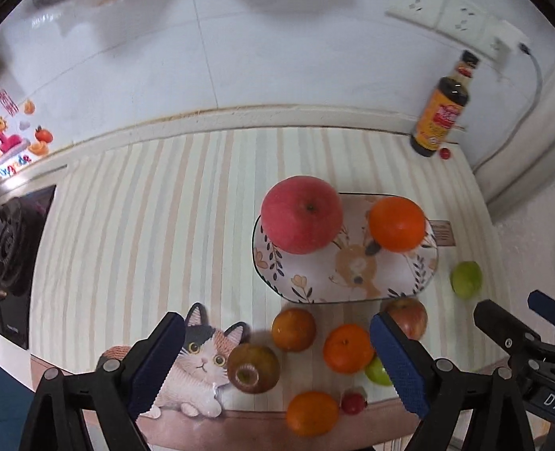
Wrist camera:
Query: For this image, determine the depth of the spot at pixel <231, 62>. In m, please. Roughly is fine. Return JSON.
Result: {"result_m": 0.32}
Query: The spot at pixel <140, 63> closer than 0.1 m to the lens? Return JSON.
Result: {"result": false}
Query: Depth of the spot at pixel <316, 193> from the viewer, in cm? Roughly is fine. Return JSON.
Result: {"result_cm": 28}
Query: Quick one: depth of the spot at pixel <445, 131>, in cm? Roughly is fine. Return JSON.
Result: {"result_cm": 35}
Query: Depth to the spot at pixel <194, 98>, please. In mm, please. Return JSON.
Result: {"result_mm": 382}
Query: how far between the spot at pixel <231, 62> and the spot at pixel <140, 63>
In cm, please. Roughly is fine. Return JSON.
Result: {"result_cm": 15}
